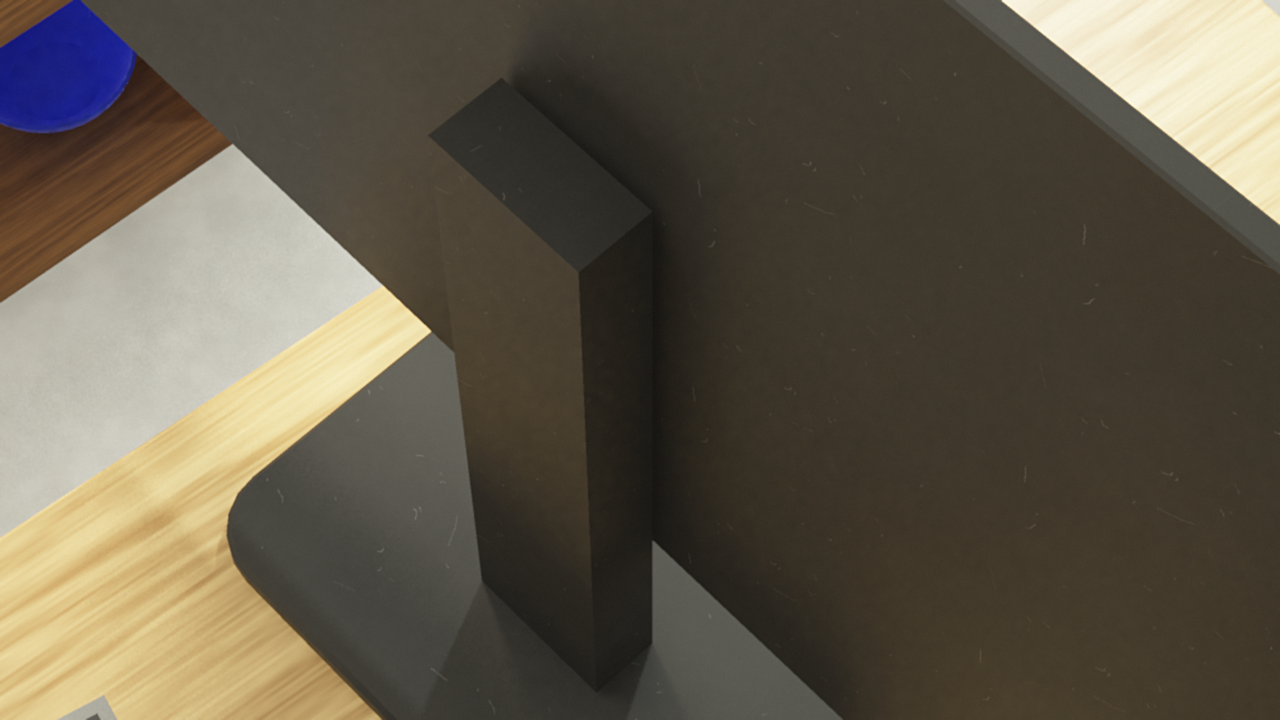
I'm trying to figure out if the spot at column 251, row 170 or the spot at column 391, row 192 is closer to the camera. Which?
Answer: spot at column 391, row 192
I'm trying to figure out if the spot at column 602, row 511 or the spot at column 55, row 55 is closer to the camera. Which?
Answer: spot at column 602, row 511
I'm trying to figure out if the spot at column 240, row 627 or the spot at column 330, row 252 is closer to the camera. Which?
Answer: spot at column 240, row 627
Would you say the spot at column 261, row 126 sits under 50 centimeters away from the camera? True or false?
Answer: False.
